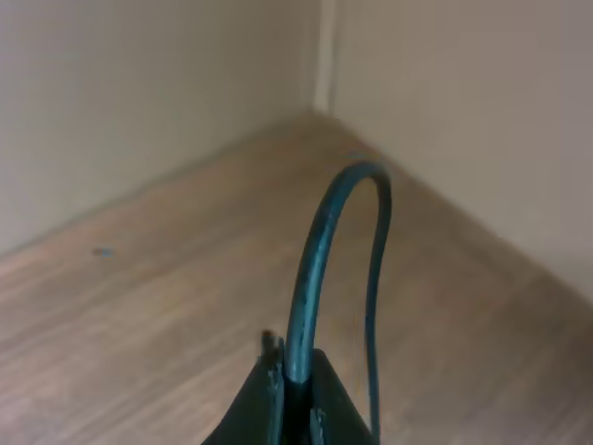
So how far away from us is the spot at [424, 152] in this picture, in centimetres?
50.6 centimetres
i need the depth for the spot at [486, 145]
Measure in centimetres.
43.0 centimetres
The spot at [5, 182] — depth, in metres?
0.404 metres
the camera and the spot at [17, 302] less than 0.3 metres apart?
no
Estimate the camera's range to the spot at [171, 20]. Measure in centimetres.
40.8 centimetres
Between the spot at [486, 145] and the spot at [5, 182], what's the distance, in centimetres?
50.3 centimetres
